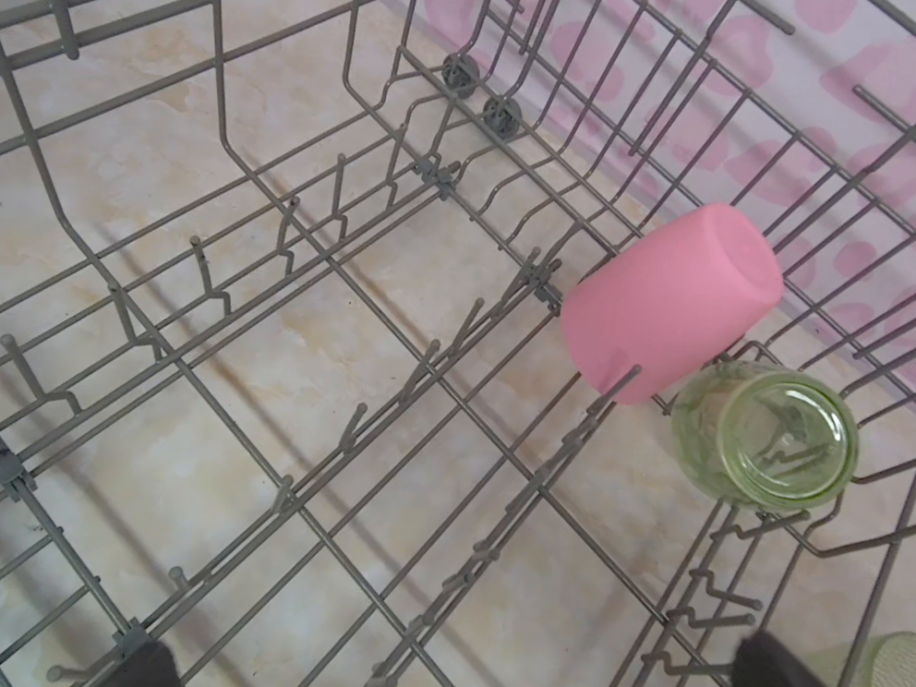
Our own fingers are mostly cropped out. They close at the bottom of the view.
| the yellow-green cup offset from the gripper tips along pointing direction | 0.194 m |
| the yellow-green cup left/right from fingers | 0.162 m to the right |
